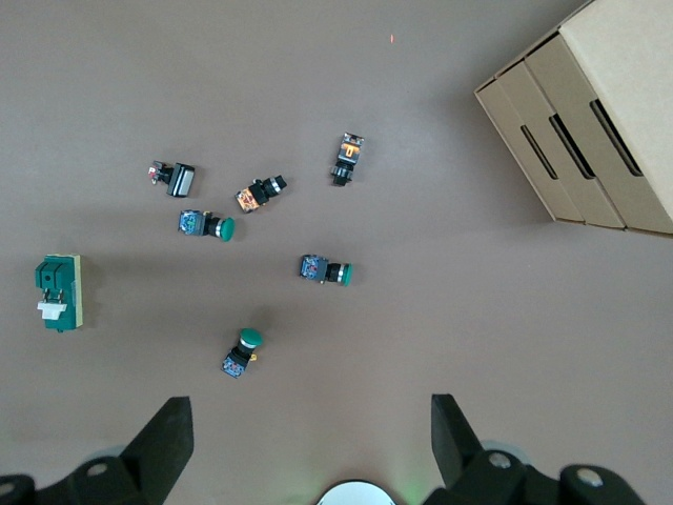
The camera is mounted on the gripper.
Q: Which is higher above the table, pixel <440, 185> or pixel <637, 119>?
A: pixel <637, 119>
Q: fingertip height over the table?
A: 49.7 cm
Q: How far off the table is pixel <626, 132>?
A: 25.1 cm
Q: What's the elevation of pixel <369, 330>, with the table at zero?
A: 0.0 cm
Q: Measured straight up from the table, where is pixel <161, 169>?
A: 1.7 cm
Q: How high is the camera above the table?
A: 64.9 cm
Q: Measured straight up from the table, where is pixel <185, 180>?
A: 2.3 cm
